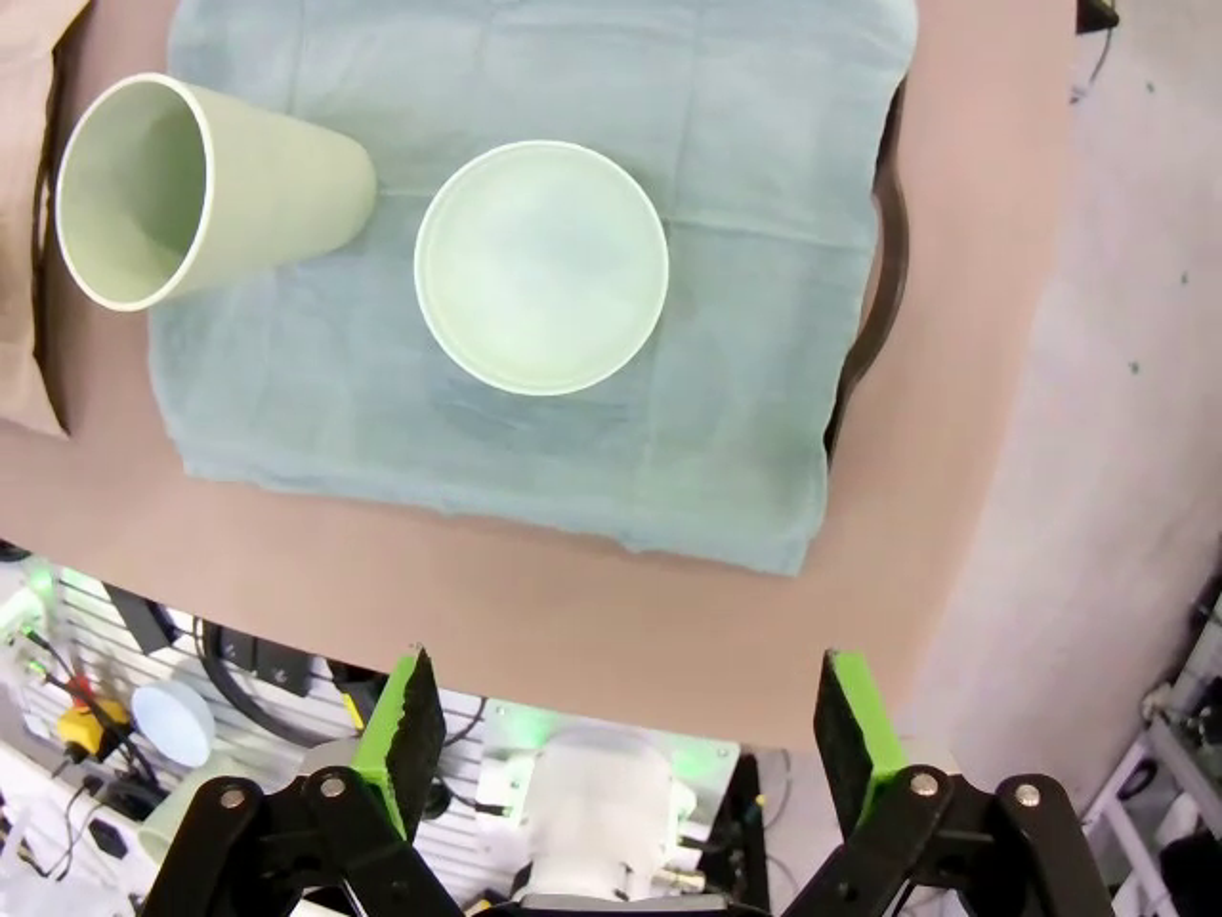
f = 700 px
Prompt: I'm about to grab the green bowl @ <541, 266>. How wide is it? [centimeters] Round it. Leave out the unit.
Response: 12

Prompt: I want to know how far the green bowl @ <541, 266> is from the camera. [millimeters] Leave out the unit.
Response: 331

